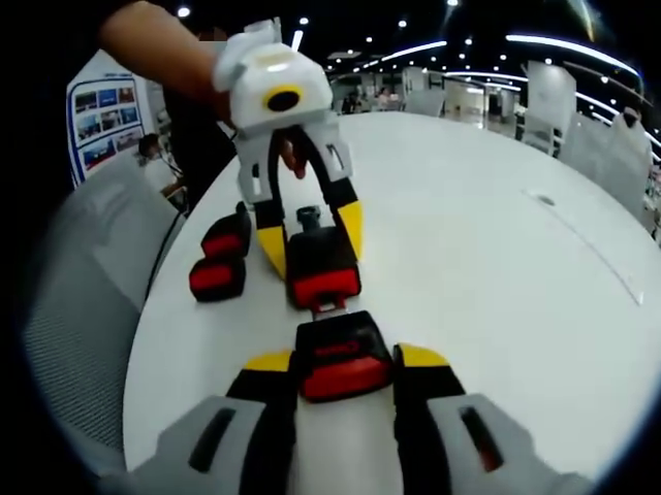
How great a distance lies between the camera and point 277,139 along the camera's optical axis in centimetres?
16.7

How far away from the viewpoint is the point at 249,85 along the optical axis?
9.5 centimetres

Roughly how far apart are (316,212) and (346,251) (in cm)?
9.8

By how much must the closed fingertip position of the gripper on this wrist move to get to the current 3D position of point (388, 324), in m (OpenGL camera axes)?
(0.031, 0.013, -0.016)

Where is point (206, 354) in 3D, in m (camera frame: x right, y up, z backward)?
(-0.103, -0.079, -0.134)

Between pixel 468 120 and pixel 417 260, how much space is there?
632.1 centimetres

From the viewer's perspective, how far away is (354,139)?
60.1cm

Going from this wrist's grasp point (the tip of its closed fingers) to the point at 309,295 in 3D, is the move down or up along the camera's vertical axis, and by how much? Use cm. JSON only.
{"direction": "up", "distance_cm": 3.2}

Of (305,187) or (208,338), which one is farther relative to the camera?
(305,187)

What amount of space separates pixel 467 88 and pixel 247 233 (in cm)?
655.5

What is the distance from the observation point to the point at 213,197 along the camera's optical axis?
395 mm

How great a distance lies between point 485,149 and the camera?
0.482m

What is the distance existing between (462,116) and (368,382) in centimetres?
649.2

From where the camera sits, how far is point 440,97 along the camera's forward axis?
3.615 ft

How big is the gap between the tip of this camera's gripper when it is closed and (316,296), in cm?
4.4

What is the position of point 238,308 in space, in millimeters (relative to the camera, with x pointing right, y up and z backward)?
(-85, -48, -168)

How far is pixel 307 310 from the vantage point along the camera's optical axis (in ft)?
0.523

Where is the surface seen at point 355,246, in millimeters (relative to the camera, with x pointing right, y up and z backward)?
(15, 5, -183)

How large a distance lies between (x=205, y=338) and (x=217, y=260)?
0.232ft

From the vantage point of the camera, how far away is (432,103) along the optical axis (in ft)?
3.802

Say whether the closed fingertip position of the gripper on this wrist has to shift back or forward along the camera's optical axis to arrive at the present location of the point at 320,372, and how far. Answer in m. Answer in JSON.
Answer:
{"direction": "back", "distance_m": 0.033}

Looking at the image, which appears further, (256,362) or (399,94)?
(399,94)

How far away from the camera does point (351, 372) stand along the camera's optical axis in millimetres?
93

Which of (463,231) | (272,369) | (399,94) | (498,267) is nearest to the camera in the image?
(272,369)

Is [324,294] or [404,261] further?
[404,261]

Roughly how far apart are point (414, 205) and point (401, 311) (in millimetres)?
159

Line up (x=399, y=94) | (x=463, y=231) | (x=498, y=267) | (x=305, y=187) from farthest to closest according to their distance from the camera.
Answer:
(x=399, y=94) > (x=305, y=187) > (x=463, y=231) > (x=498, y=267)
